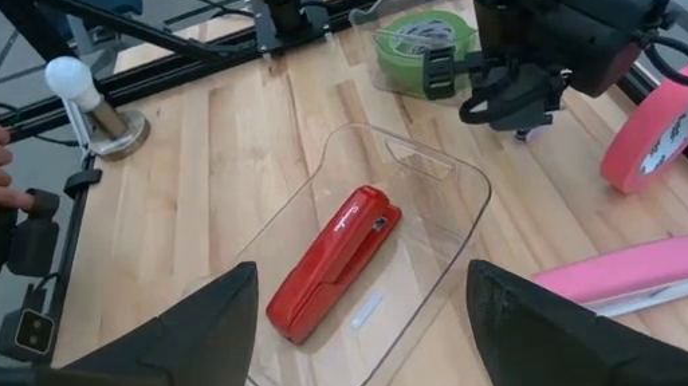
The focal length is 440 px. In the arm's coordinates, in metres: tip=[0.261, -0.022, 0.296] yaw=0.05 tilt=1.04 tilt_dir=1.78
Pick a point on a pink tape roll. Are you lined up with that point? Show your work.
Pink tape roll: pixel (672, 114)
Spot straight below the gripper: below the picture
Offset right in the picture ~ 0.229 m
Offset up in the picture ~ 0.223 m
Picture right, in the arm's axes = (cos(yaw), sin(yaw)) = (cos(0.05), sin(0.05)) = (0.999, 0.050)
Picture up, in the arm's axes = (-sin(yaw), cos(yaw)) = (-0.050, 0.999)
Move = offset right * picture right + offset up * picture up = 0.229 * (0.999, 0.050) + 0.223 * (-0.050, 0.999) = (0.218, 0.234) m
Target = tip + move = (0.261, -0.022) + (0.218, 0.234) = (0.479, 0.212) m
Distance to move = sqrt(0.218**2 + 0.234**2) = 0.320 m
Lined up (within 0.02 m)? 0.320 >= 0.02, so no
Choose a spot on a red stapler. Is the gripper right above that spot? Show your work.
Red stapler: pixel (348, 243)
Spot straight below the gripper: below the picture
Offset right in the picture ~ -0.054 m
Offset up in the picture ~ 0.177 m
Picture right, in the arm's axes = (cos(yaw), sin(yaw)) = (cos(0.05), sin(0.05)) = (0.999, 0.050)
Picture up, in the arm's axes = (-sin(yaw), cos(yaw)) = (-0.050, 0.999)
Move = offset right * picture right + offset up * picture up = -0.054 * (0.999, 0.050) + 0.177 * (-0.050, 0.999) = (-0.063, 0.174) m
Target = tip + move = (0.261, -0.022) + (-0.063, 0.174) = (0.198, 0.152) m
Distance to move = sqrt((-0.063)**2 + 0.174**2) = 0.185 m
Lined up (within 0.02 m)? 0.185 >= 0.02, so no
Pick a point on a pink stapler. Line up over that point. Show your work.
Pink stapler: pixel (667, 270)
Spot straight below the gripper: below the picture
Offset right in the picture ~ 0.193 m
Offset up in the picture ~ 0.111 m
Picture right, in the arm's axes = (cos(yaw), sin(yaw)) = (cos(0.05), sin(0.05)) = (0.999, 0.050)
Picture up, in the arm's axes = (-sin(yaw), cos(yaw)) = (-0.050, 0.999)
Move = offset right * picture right + offset up * picture up = 0.193 * (0.999, 0.050) + 0.111 * (-0.050, 0.999) = (0.187, 0.121) m
Target = tip + move = (0.261, -0.022) + (0.187, 0.121) = (0.448, 0.099) m
Distance to move = sqrt(0.187**2 + 0.121**2) = 0.223 m
Lined up before moving (within 0.02 m)? 0.223 >= 0.02, so no
